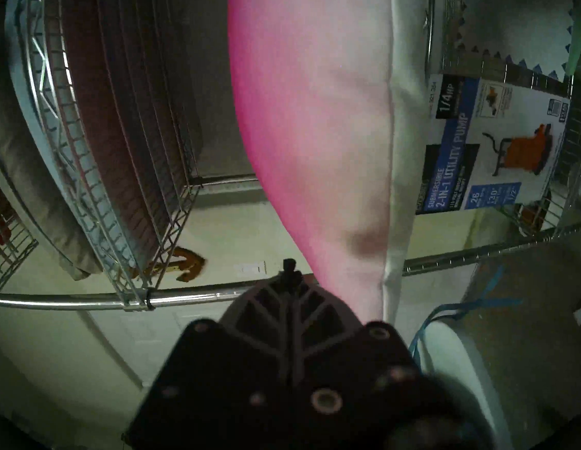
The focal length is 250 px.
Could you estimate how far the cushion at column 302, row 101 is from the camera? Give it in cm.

Its depth is about 14.4 centimetres.

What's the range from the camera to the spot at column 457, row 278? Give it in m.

That's 1.245 metres.

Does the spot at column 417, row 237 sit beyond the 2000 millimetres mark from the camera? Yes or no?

no

